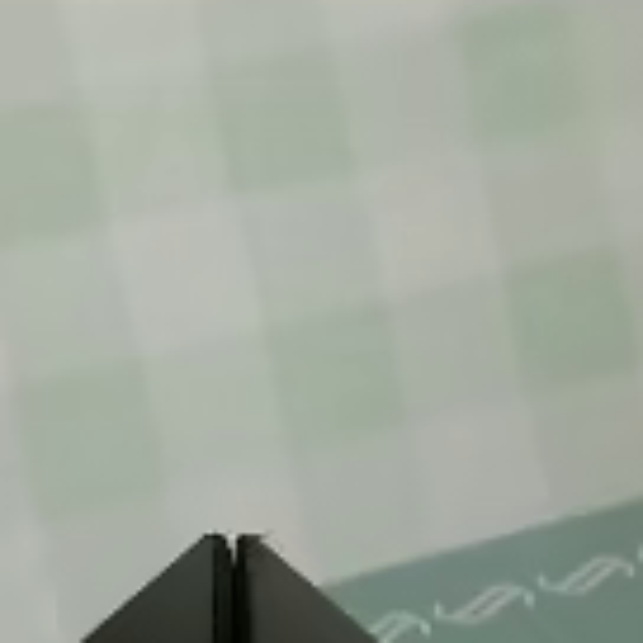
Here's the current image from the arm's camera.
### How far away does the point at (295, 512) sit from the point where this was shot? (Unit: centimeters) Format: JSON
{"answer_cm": 35}

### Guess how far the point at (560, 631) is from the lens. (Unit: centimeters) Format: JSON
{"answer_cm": 36}

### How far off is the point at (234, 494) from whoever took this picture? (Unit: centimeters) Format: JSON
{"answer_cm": 34}

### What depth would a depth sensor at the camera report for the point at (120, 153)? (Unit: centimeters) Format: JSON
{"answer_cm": 34}

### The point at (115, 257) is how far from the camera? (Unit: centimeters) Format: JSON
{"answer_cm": 34}

